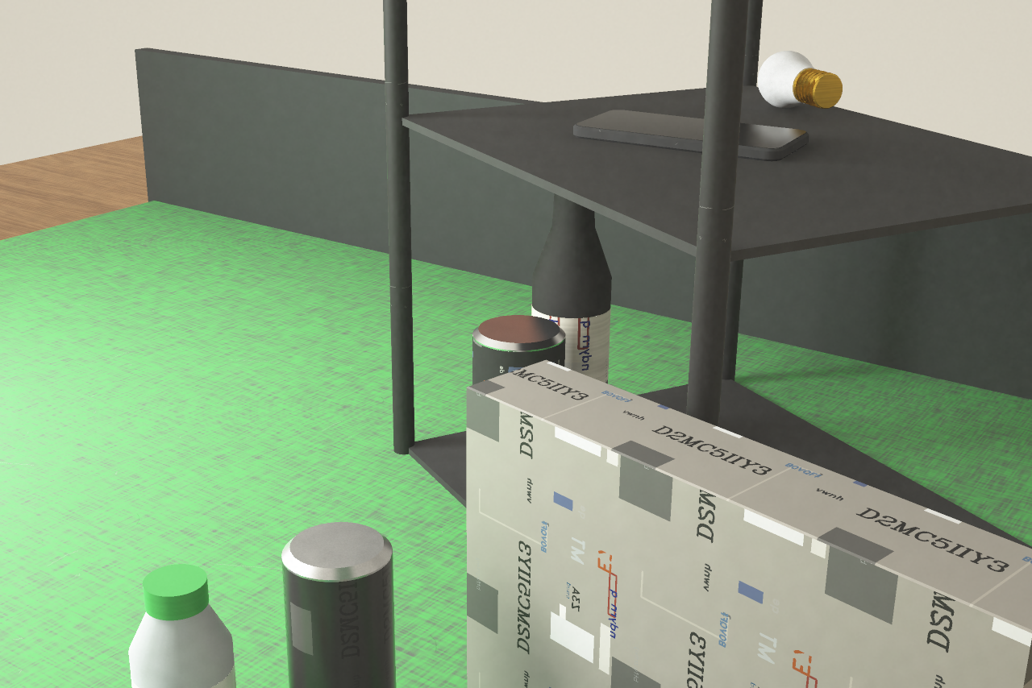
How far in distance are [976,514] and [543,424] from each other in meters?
0.464

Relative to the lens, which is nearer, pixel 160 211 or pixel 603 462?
pixel 603 462

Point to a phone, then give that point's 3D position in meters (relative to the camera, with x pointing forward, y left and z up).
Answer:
(687, 134), at (0.868, -0.112, 0.137)

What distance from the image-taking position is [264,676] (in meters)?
0.767

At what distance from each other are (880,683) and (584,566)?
16.1 cm

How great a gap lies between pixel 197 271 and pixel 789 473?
101.9 centimetres

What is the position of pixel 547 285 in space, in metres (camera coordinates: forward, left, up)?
(0.985, -0.024, 0.043)

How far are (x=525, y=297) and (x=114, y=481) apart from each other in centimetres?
53.4

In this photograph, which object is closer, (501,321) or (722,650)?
(722,650)

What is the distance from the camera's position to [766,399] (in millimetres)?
1140

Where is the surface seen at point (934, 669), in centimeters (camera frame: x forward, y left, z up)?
(50.2, -15.8, -12.2)

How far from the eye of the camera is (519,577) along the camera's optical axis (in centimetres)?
67.7

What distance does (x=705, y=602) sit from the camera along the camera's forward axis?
0.583m

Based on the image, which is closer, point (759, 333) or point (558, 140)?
point (558, 140)

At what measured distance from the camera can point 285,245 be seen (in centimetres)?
157.5

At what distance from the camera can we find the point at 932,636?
1.638 ft

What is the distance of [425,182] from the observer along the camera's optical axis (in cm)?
148.4

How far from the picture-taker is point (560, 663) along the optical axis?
2.194 feet
